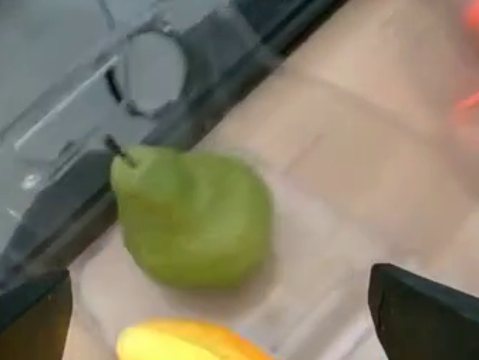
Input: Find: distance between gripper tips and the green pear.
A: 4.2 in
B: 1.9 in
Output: A
